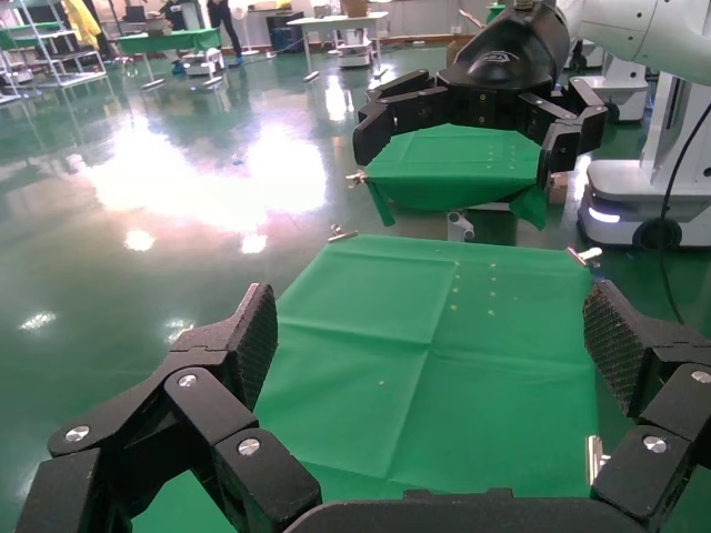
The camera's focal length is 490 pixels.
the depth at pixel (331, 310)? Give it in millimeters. 910 mm.
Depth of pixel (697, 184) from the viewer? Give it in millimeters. 1959 mm.
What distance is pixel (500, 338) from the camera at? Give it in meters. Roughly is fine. 0.81 m.
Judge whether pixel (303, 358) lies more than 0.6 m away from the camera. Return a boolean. True
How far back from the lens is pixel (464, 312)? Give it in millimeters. 877 mm.
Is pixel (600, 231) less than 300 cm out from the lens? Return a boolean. True
